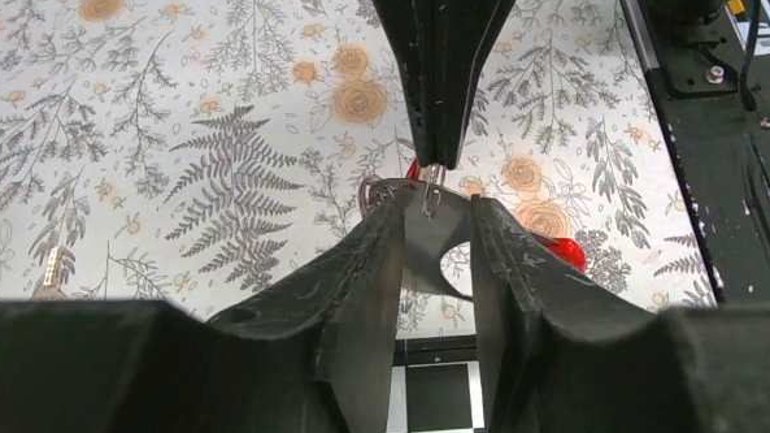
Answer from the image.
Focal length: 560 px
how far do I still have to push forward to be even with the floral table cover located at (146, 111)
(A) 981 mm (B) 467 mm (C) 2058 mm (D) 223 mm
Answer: D
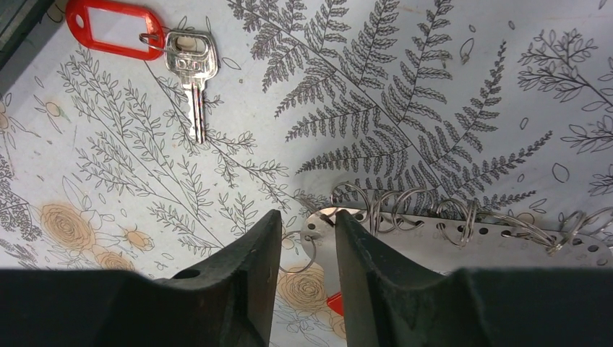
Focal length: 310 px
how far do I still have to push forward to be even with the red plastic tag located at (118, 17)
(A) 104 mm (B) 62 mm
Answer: B
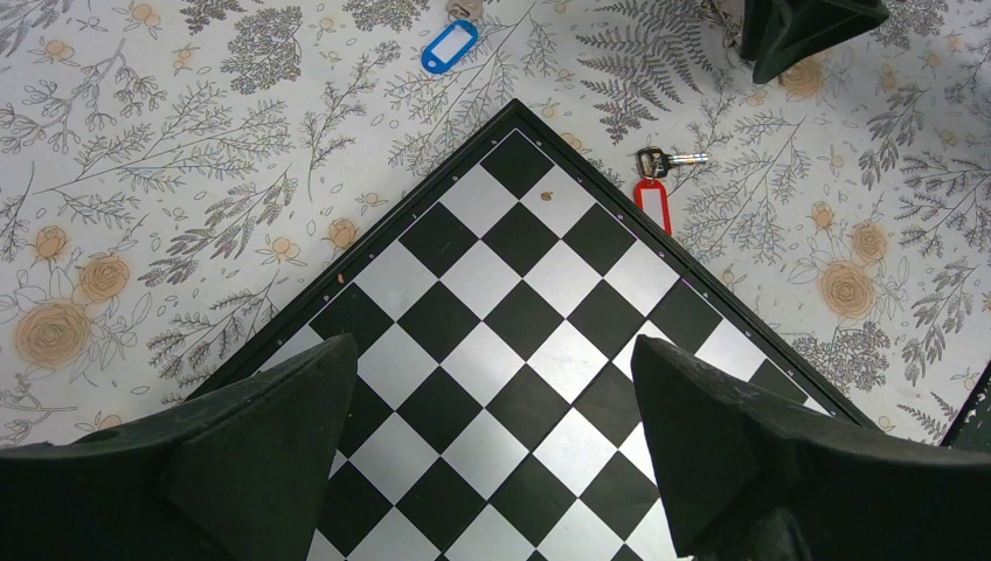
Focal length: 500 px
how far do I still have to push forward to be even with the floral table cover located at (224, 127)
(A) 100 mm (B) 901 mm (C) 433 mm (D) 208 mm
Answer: D
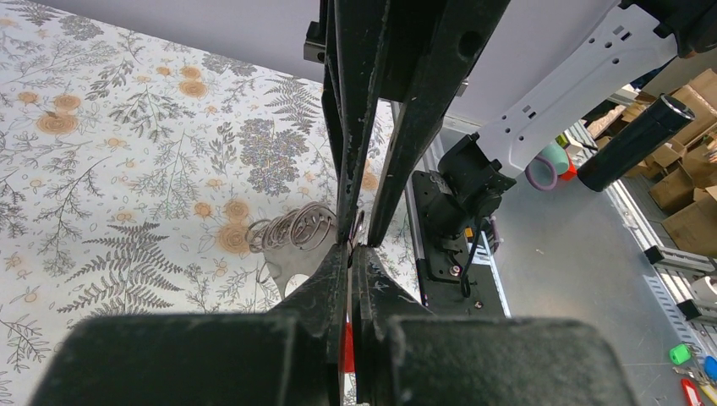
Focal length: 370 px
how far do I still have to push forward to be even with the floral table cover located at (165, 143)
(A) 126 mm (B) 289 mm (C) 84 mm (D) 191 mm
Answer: B
